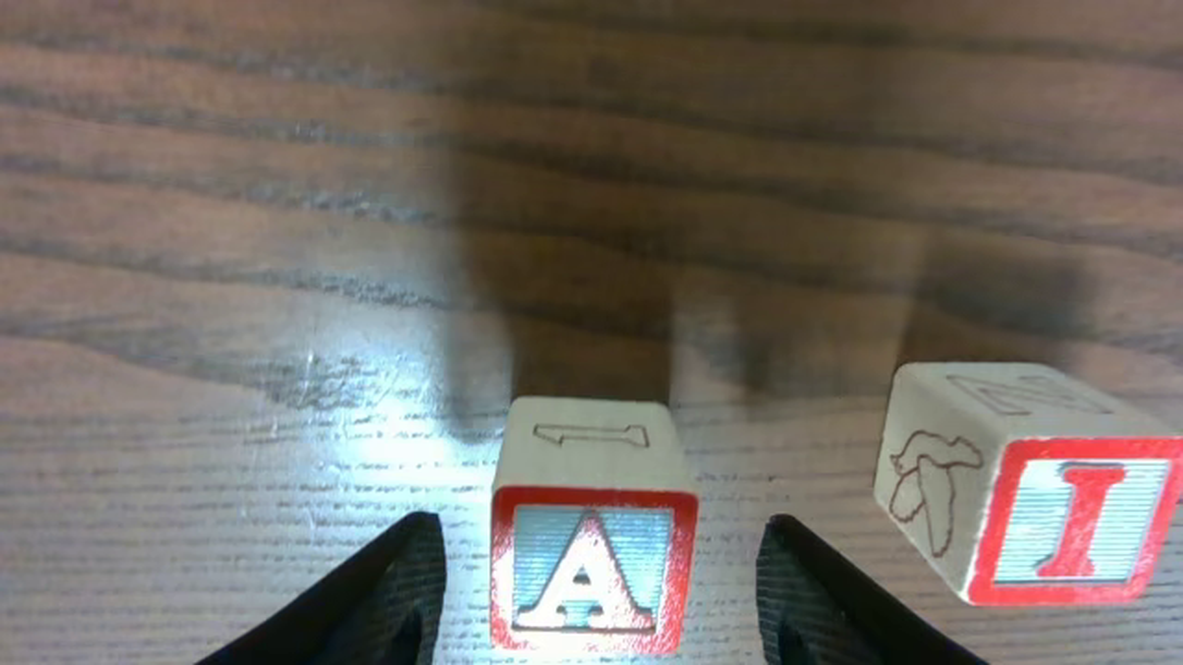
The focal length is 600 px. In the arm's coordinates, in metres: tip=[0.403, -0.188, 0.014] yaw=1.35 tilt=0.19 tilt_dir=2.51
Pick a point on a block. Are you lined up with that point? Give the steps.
Block: at (592, 555)
Going straight down, the gripper lands at: (590, 545)
Error right in the image ≈ 0.000 m
Error up in the image ≈ 0.005 m
Image right, in the arm's axes = (cos(yaw), sin(yaw)) = (cos(1.35), sin(1.35)) = (0.219, 0.976)
Image up, in the arm's axes = (-sin(yaw), cos(yaw)) = (-0.976, 0.219)
Move = error right × image right + error up × image up = 0.000 × (0.219, 0.976) + 0.005 × (-0.976, 0.219) = (-0.005, 0.001) m
New position = tip + move = (0.403, -0.188) + (-0.005, 0.001) = (0.398, -0.187) m
Distance to move = √((-0.005)² + 0.001²) = 0.005 m
Lined up (within 0.02 m)? 0.005 < 0.02, so yes
